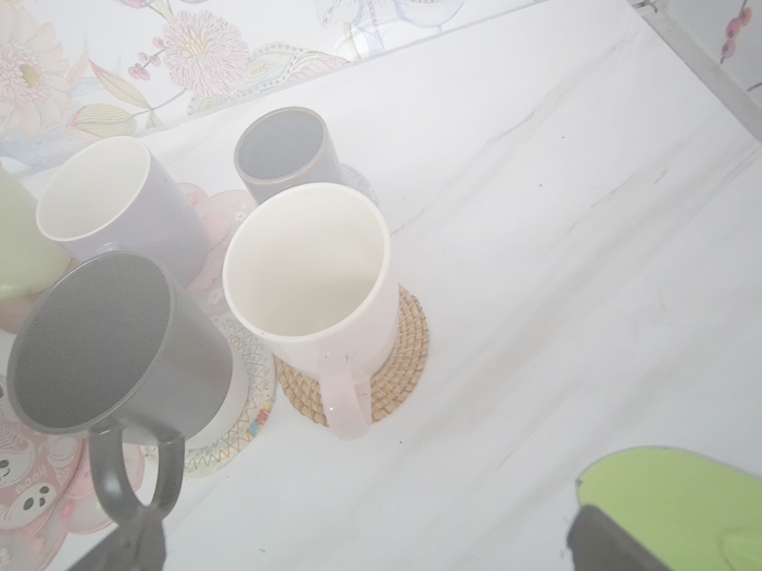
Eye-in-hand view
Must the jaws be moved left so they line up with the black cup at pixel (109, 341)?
yes
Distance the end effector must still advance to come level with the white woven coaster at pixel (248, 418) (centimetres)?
14.9
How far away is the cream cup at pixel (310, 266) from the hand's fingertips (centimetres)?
17.0
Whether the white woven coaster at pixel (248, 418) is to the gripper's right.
no
